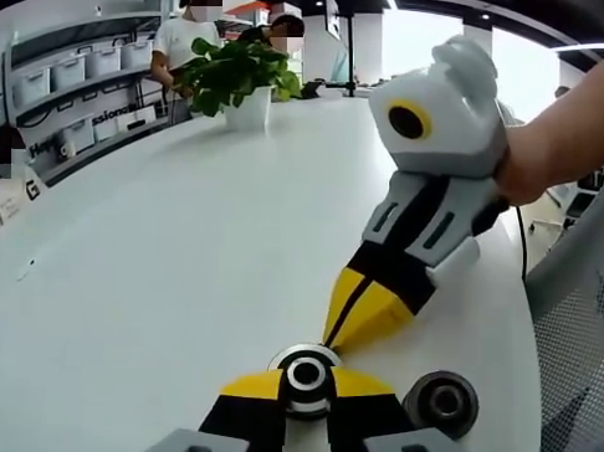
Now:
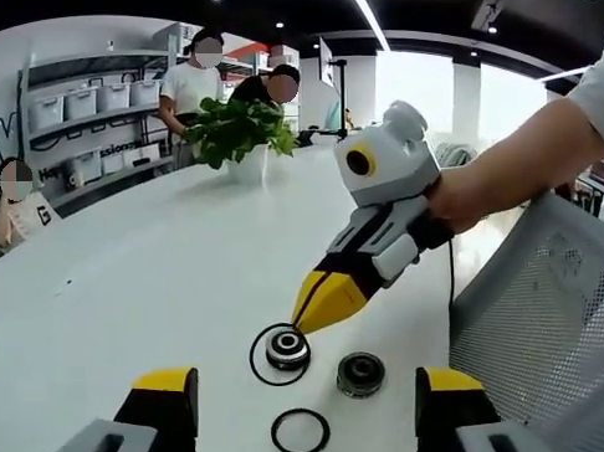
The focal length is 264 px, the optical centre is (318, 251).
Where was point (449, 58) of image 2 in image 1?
[459, 19]
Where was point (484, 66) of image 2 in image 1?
[495, 30]
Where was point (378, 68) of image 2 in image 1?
[385, 27]
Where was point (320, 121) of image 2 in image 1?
[325, 74]
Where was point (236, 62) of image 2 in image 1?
[235, 19]
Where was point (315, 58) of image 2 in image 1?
[318, 16]
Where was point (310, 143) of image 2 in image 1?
[316, 95]
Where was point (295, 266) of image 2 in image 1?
[314, 223]
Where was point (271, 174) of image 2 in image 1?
[275, 120]
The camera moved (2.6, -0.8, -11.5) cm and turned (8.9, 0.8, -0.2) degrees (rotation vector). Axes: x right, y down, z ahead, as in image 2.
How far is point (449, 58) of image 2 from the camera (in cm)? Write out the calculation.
Same point in image 1: (459, 19)
Lens distortion: too large to triangulate
Depth by eye ~ 377.3 cm
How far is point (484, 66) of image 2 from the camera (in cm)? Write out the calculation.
Same point in image 1: (495, 30)
Lens distortion: too large to triangulate
Depth by eye ~ 352.2 cm
